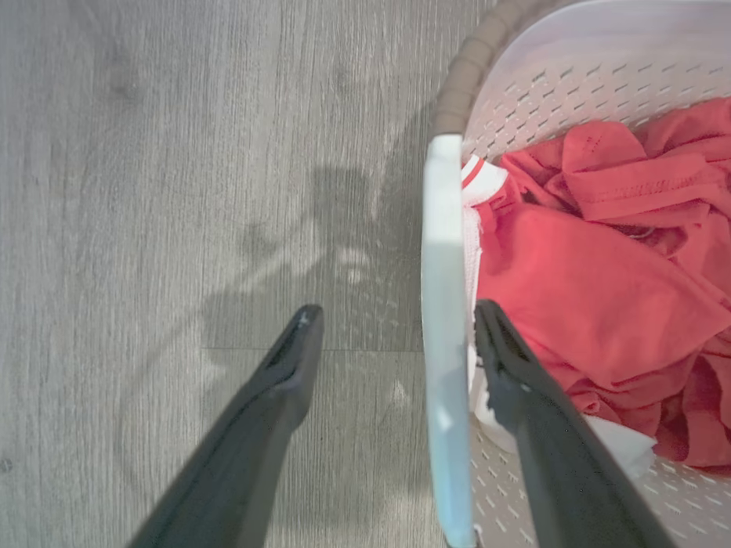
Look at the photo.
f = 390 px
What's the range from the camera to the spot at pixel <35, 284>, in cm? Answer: 26.8
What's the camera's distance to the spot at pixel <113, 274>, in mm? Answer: 266
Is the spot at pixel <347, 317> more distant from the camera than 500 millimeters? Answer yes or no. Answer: no
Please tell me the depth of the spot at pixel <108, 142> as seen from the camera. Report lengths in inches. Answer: 10.5
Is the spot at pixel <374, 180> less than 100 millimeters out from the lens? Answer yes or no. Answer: no
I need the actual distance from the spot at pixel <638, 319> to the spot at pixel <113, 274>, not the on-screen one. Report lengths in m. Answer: 0.319
